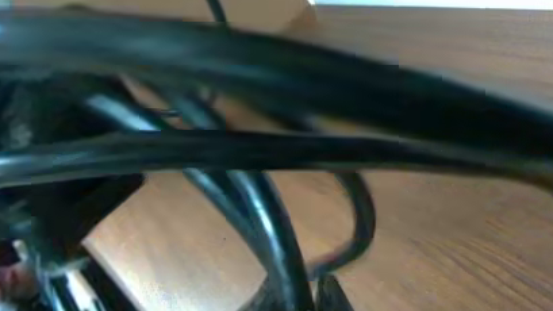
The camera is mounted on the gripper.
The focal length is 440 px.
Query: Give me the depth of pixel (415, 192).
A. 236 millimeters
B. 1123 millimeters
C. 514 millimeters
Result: C
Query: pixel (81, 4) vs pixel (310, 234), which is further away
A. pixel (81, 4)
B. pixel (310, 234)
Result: A
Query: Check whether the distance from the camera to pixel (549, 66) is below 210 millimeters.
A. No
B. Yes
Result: A
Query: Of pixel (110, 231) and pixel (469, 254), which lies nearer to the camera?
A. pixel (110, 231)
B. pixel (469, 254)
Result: B
